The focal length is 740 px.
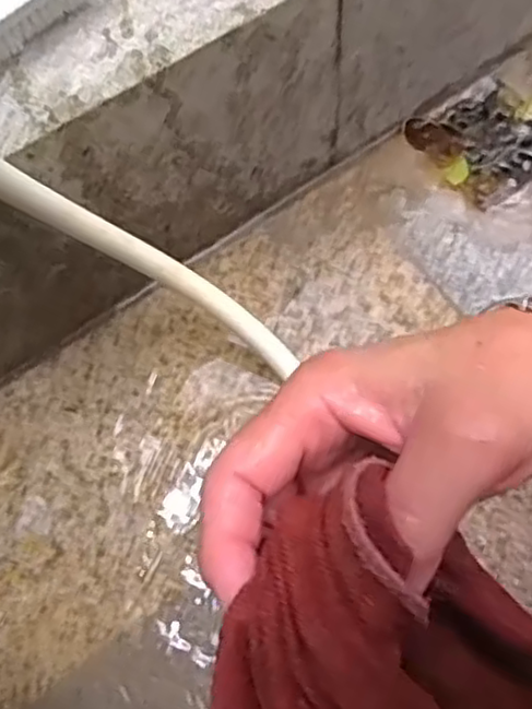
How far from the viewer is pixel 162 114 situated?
420 mm

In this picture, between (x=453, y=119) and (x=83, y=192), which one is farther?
(x=453, y=119)

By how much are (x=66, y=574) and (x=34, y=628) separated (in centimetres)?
3.8

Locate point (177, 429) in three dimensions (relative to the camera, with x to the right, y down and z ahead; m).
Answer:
(-0.062, 0.054, 0.534)

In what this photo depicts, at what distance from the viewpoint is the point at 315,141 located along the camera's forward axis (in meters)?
0.544

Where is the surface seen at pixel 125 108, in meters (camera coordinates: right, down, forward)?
(-0.075, -0.132, 0.400)

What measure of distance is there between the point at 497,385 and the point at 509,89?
1.597ft

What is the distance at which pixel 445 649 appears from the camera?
219 mm

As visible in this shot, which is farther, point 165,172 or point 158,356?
point 158,356

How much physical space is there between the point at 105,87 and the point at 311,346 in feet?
0.786

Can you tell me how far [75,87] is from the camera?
1.256 ft

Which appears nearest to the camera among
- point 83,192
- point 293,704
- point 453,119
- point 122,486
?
point 293,704

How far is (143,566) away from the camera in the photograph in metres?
0.505

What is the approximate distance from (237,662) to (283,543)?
1.21 inches

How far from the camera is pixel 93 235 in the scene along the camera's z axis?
42.9 cm

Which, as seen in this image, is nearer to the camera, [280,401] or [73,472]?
[280,401]

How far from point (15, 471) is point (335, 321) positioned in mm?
253

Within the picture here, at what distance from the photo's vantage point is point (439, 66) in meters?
0.550

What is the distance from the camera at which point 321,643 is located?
0.584 ft

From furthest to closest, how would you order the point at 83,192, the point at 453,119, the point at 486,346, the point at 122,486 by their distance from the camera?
the point at 453,119, the point at 122,486, the point at 83,192, the point at 486,346

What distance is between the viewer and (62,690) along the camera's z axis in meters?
0.483

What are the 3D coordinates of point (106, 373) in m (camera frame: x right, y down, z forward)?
(-0.116, 0.013, 0.552)

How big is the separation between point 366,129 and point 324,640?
46.8 cm
